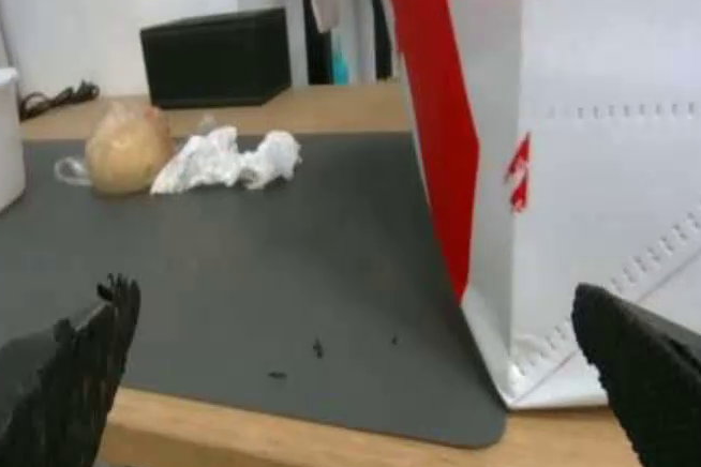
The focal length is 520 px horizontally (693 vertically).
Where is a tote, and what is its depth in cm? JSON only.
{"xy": [656, 126], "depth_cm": 18.6}
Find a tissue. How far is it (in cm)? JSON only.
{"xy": [228, 161], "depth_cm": 50.4}
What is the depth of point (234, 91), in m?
0.786
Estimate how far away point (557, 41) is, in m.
0.189
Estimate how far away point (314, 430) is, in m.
0.254
